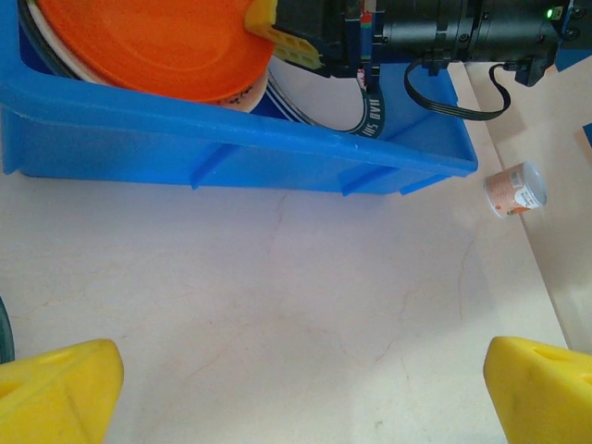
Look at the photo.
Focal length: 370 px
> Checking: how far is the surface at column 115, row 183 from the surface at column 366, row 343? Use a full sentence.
The direct distance between the surface at column 115, row 183 and the surface at column 366, row 343 works out to 23.3 centimetres.
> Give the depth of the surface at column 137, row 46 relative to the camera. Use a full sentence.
The range from the camera to the surface at column 137, row 46 is 21.6 centimetres.
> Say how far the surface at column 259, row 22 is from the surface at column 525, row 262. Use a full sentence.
Between the surface at column 259, row 22 and the surface at column 525, row 262, the distance is 58.3 centimetres.
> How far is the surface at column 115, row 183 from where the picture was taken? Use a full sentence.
In camera coordinates, the surface at column 115, row 183 has a depth of 22.3 centimetres.
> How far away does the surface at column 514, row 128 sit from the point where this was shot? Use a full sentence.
Relative to the camera, the surface at column 514, row 128 sits at a depth of 71.0 centimetres.
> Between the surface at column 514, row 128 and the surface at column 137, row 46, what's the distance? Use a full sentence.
The vector from the surface at column 514, row 128 to the surface at column 137, row 46 has a length of 72.5 centimetres.
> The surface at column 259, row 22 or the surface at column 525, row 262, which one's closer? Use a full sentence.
When the surface at column 525, row 262 and the surface at column 259, row 22 are compared by distance to the camera, the closer is the surface at column 259, row 22.
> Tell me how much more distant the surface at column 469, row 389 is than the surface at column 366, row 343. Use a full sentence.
Relative to the camera, the surface at column 469, row 389 is deeper than the surface at column 366, row 343 by 7.4 centimetres.
